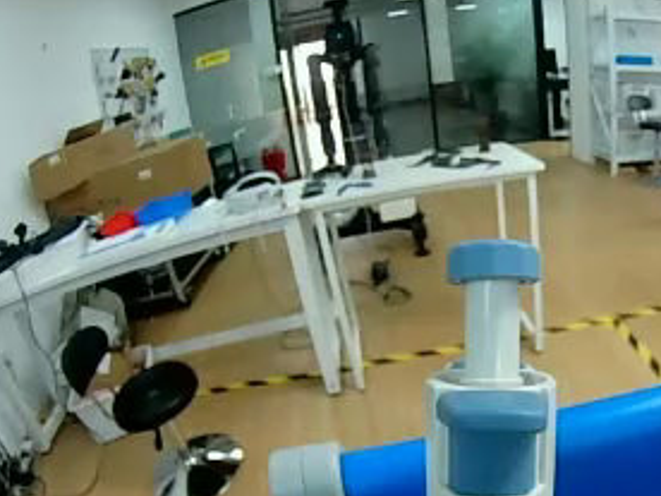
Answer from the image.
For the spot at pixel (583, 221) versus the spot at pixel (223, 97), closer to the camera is the spot at pixel (583, 221).
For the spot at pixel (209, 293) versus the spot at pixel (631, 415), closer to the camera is the spot at pixel (631, 415).
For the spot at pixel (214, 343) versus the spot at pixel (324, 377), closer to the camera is the spot at pixel (324, 377).
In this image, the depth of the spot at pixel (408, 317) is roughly 2.32 meters.
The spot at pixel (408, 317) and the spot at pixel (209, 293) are 1.43 meters apart.
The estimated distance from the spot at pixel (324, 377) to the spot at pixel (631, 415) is 1.81 meters.
